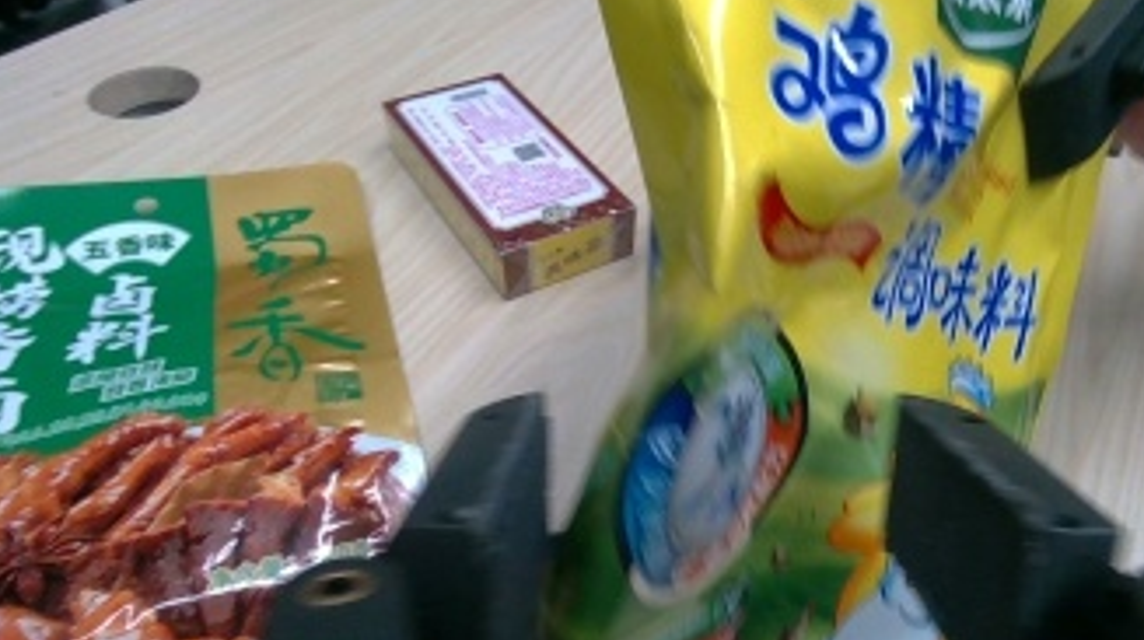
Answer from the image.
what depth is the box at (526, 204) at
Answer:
11.6 inches.
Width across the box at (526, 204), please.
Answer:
2.5 inches.
